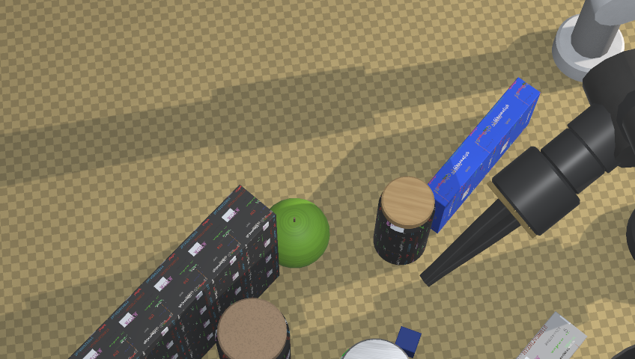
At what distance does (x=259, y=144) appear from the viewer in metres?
1.537

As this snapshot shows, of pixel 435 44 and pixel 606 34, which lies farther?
pixel 435 44

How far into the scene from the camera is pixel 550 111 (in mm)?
1560

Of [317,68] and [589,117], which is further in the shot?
[317,68]

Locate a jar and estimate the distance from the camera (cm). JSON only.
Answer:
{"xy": [403, 220], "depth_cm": 135.2}

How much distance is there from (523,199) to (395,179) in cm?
15.3

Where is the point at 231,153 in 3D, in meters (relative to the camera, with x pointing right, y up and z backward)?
(-0.109, 0.033, -1.532)

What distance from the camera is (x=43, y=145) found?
5.031 ft

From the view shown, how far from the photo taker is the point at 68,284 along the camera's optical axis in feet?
4.791

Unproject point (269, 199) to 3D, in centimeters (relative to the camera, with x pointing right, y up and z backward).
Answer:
(-5.9, -2.5, -150.7)

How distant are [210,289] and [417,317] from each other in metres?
0.298

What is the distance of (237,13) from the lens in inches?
63.52

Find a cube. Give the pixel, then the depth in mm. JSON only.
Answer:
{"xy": [408, 340], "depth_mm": 1410}

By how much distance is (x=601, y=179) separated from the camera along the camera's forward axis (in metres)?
1.523

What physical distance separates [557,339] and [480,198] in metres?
0.211

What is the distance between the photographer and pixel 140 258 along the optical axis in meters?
1.474

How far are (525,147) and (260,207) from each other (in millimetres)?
420

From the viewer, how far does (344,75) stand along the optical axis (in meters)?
1.578

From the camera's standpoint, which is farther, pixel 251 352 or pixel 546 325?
pixel 546 325
